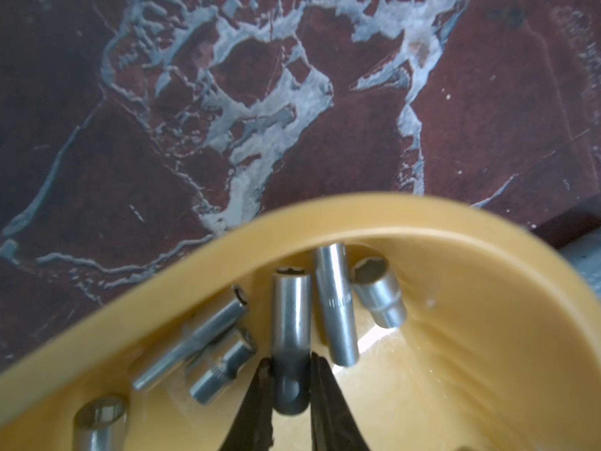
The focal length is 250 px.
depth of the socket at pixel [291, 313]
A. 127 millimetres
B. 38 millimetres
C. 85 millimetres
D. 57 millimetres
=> C
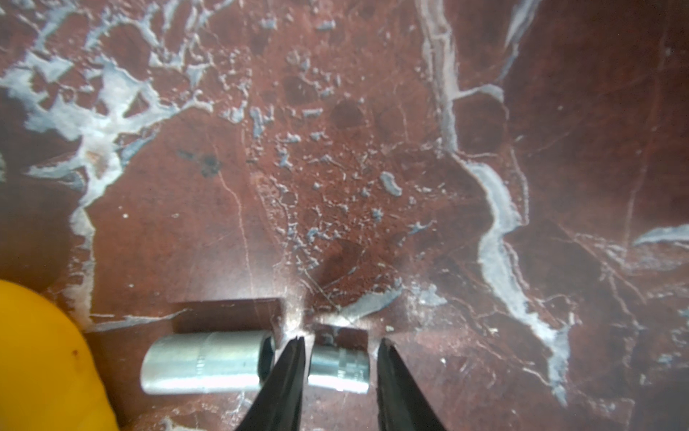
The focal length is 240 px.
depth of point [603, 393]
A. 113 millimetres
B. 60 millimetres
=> A
